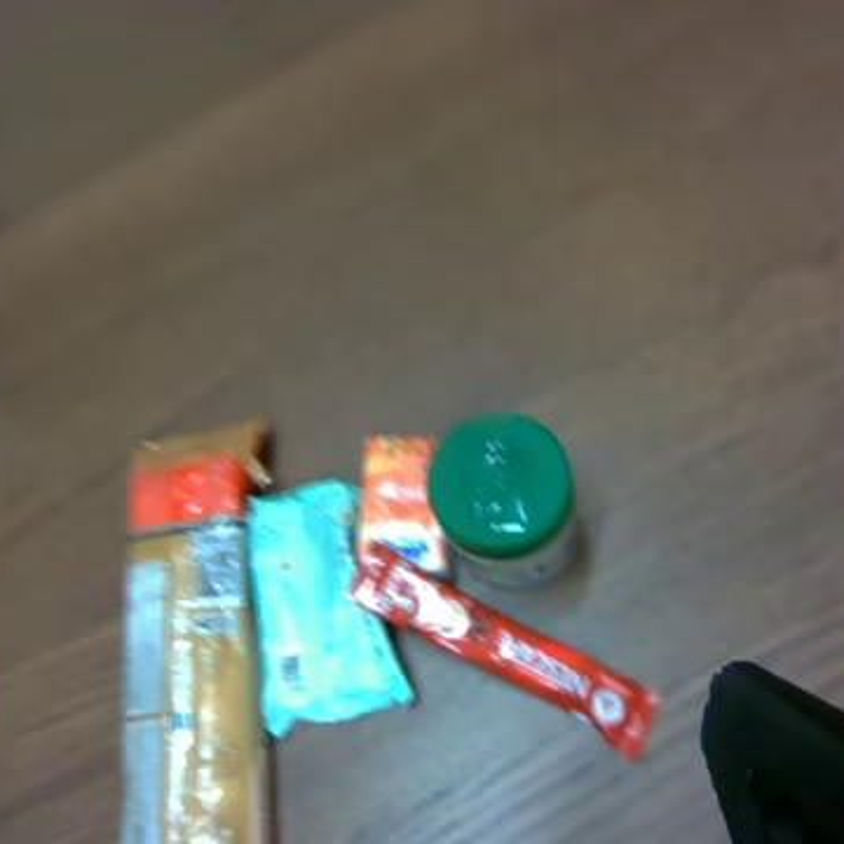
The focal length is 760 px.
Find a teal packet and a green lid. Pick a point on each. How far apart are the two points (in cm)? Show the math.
Teal packet: pixel (334, 676), depth ≈ 39.3 cm
Green lid: pixel (500, 470), depth ≈ 34.3 cm
Gap in the image plane ≈ 13.4 cm
Depth gap = 39.3 - 34.3 = 5.0 cm
Total distance = sqrt(gap in the image plane^2 + depth gap^2) = sqrt(13.4^2 + 5.0^2) = 14.3 cm
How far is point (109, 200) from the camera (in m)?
0.622
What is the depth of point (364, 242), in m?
0.525
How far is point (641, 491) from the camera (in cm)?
40.4
